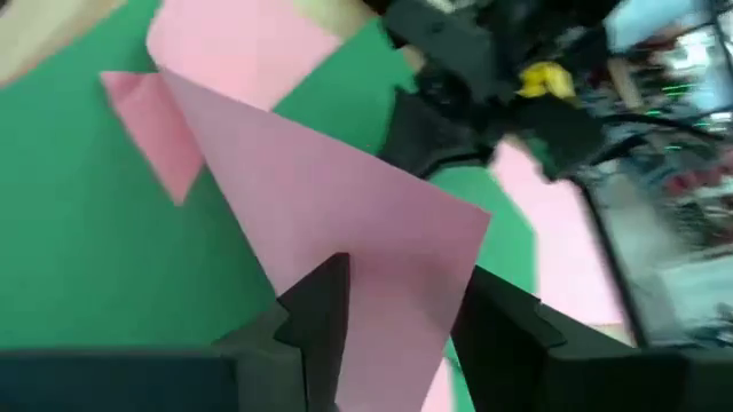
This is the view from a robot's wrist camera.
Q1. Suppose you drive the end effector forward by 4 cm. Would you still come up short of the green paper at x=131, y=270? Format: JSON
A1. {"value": false}

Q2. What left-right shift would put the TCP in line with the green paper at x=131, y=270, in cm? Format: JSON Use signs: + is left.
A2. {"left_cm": 9.9}

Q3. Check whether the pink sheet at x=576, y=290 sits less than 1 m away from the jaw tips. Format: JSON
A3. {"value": true}

